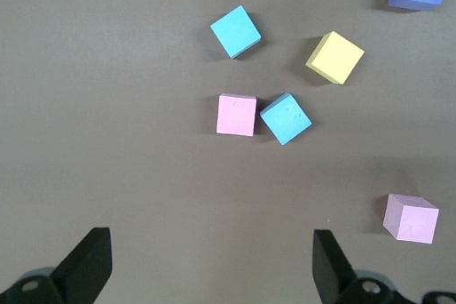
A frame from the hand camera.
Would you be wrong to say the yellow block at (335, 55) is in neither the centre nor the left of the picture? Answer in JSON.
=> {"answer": "no"}
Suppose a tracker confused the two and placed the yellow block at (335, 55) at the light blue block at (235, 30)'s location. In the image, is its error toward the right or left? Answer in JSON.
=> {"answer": "left"}
